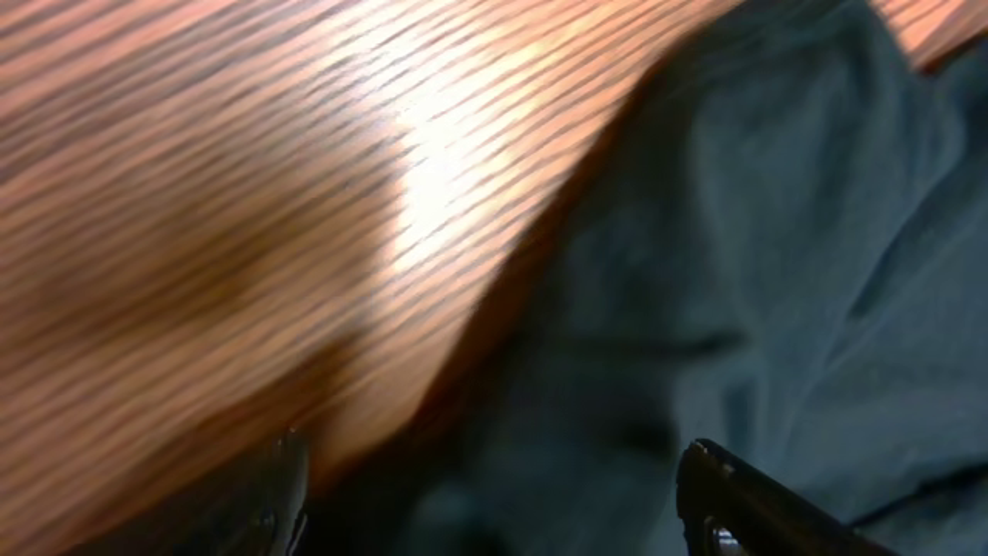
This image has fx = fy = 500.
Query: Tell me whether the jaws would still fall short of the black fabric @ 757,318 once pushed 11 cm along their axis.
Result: Nope.
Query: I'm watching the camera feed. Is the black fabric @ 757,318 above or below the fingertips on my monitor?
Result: Above.
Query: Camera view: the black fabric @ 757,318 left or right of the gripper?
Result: Right.
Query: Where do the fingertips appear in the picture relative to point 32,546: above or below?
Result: Above.
